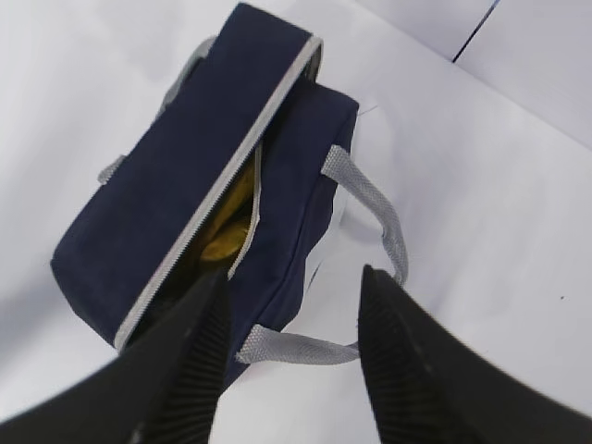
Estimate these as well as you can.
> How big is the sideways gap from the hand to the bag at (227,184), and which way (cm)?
Left: 3.5cm.
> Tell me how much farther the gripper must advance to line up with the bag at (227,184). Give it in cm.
Approximately 13.8cm.
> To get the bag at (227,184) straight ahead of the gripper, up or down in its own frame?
Down.
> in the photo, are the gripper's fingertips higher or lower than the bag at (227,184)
Lower.
